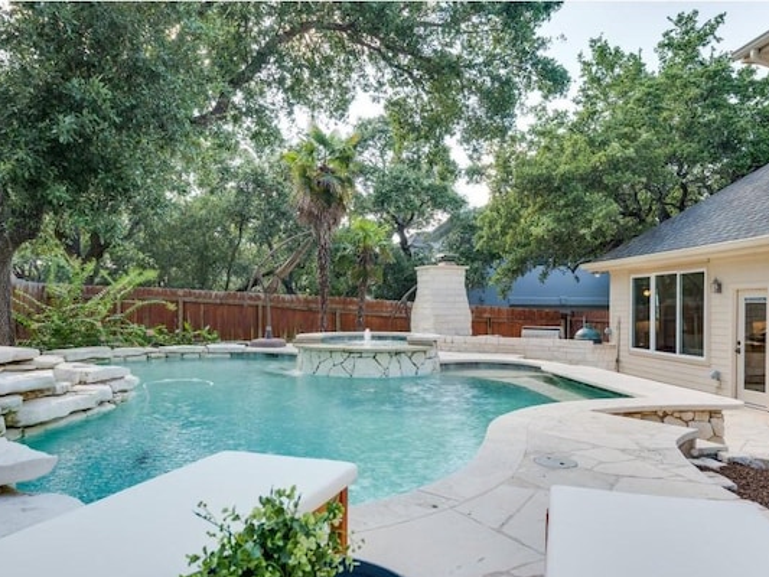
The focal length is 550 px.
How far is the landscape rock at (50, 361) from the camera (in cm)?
643.6
